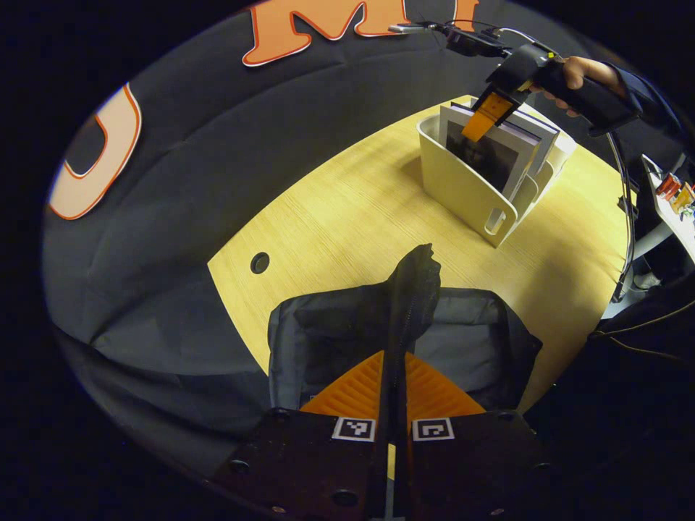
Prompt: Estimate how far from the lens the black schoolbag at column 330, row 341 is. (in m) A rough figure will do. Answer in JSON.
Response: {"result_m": 0.36}

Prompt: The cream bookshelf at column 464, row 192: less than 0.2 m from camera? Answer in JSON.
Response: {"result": false}

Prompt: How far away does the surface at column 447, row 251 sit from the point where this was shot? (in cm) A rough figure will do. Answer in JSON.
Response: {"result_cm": 41}

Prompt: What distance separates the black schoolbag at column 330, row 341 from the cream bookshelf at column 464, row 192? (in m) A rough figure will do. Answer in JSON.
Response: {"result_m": 0.37}

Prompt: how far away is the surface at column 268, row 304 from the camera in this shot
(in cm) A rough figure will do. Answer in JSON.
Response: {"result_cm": 48}

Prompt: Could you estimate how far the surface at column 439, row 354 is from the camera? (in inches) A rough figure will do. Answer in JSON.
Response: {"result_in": 12}

